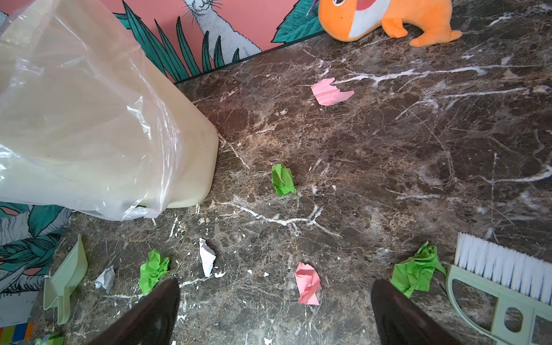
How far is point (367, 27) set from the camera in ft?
1.096

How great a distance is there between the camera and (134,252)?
41.9 centimetres

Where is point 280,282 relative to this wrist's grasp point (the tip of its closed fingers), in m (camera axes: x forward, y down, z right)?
(0.192, 0.093, 0.011)

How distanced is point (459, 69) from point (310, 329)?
1.338ft

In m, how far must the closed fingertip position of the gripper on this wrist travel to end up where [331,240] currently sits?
0.205

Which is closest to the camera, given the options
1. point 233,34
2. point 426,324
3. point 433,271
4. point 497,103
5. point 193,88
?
point 426,324

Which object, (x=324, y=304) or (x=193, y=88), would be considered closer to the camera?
(x=324, y=304)

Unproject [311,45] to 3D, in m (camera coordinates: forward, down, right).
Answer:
(0.415, -0.269, 0.080)

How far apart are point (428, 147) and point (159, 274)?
0.483 m

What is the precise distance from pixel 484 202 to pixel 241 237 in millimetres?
330

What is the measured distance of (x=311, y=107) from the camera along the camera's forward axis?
1.199 feet

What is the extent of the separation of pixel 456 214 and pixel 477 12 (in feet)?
1.015

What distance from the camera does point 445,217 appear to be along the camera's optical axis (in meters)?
0.238

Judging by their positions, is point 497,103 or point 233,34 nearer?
point 497,103

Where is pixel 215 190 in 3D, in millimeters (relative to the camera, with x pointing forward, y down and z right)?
(388, 21, -116)

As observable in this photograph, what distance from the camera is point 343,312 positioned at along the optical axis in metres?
0.247

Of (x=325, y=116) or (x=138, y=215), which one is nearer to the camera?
(x=138, y=215)

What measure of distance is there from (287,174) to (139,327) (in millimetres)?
260

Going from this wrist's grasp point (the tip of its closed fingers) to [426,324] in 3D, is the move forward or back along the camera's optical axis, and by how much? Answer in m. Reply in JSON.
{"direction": "back", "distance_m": 0.028}

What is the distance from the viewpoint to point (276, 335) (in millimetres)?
267

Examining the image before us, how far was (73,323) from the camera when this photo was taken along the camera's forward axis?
421 mm

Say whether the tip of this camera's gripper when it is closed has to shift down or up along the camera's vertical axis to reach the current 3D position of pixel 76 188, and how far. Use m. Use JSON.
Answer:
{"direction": "up", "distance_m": 0.041}

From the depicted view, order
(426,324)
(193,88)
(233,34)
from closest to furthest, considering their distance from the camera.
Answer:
(426,324)
(233,34)
(193,88)

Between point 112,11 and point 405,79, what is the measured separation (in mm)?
632

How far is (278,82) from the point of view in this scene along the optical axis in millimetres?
418

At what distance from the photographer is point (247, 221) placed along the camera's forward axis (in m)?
0.339

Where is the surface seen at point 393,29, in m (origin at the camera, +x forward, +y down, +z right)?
(0.320, -0.232, 0.197)
